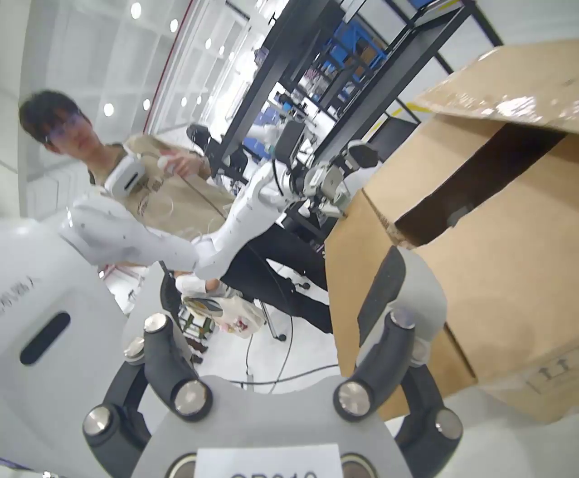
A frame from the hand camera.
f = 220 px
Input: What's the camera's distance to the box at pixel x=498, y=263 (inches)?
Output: ~5.5 inches
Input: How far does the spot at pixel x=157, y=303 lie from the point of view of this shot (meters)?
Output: ~0.087 meters
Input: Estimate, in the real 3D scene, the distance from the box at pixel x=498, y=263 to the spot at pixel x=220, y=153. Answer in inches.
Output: ~31.1 inches
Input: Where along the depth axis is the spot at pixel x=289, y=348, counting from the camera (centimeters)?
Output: ~150.3 centimeters
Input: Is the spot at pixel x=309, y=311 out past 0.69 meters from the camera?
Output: yes
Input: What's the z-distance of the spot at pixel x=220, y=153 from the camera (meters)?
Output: ~0.757 meters
